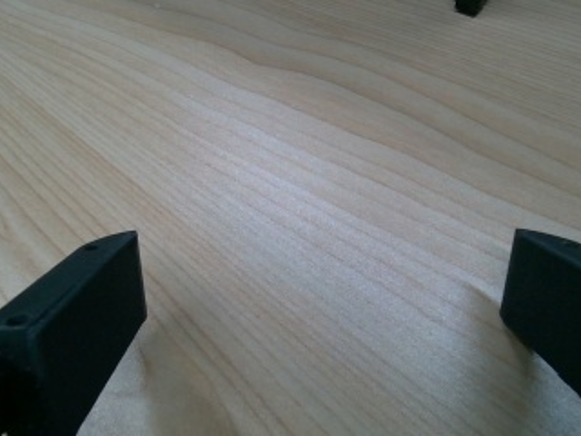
Q: does pixel (247, 138) sit closer to the lens than pixel (463, 215) does
A: no
Q: what depth is pixel (131, 166) at
Reply in plain English.
A: 15.4 centimetres from the camera.
Q: What is the range offset of pixel (521, 22) behind pixel (354, 255)? Reply in plain English.
A: by 6.6 centimetres
Q: Compute the depth of pixel (289, 108) in camera coordinates. Reply in plain English.
A: 16.7 centimetres or so.
Q: Quick one: depth of pixel (467, 162)? Reply in plain English.
A: About 15.0 centimetres from the camera.
